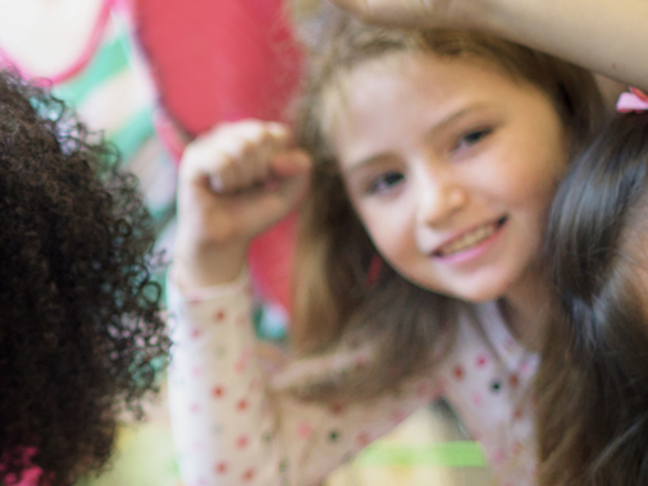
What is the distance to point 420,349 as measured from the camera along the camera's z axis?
1.08 metres

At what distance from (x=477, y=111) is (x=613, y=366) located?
0.25 meters

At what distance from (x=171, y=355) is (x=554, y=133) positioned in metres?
0.40

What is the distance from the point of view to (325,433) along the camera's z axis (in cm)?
109

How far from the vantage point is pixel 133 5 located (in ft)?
4.28

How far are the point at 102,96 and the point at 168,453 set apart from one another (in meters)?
0.45

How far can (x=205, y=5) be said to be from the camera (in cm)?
135

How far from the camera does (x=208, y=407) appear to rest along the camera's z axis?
1.02 metres

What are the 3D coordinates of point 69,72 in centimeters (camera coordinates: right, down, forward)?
(-32, -21, 133)

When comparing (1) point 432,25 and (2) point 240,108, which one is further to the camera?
(2) point 240,108

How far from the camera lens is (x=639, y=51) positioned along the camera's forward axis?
83 centimetres

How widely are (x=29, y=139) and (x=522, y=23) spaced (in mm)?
373

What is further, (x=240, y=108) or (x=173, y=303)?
(x=240, y=108)

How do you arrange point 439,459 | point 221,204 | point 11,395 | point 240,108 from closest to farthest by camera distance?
point 11,395 → point 221,204 → point 240,108 → point 439,459

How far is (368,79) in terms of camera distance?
1.01 meters

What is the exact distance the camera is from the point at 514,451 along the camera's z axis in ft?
3.54

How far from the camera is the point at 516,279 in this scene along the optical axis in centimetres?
99

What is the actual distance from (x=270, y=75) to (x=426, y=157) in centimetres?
46

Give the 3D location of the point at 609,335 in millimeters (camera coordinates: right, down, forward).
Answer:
(210, 71, 847)

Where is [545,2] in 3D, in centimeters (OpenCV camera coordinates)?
(16, -17, 84)

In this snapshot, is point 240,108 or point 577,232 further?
point 240,108

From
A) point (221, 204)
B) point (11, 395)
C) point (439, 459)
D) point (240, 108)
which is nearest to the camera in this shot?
point (11, 395)

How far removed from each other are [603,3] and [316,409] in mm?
467
